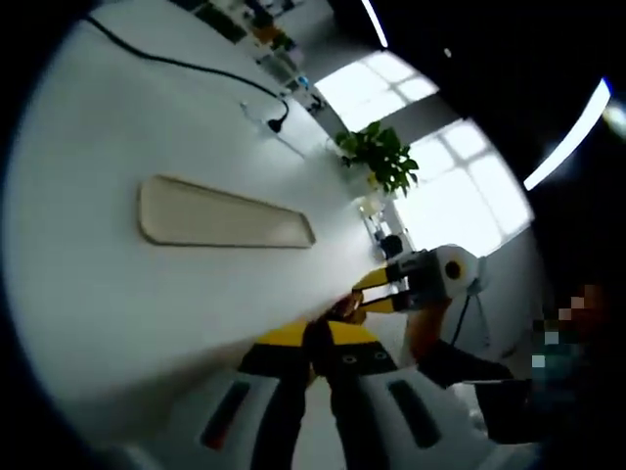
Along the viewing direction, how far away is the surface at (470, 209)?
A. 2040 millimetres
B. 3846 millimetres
A.
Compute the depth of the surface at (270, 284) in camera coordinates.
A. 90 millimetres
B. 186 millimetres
B.
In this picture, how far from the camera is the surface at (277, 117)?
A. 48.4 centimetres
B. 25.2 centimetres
A.
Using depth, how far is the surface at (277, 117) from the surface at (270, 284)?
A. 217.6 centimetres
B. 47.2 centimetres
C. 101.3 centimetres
B.
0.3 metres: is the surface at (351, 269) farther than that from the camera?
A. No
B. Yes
B.
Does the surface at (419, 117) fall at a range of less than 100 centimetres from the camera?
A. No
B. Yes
A.
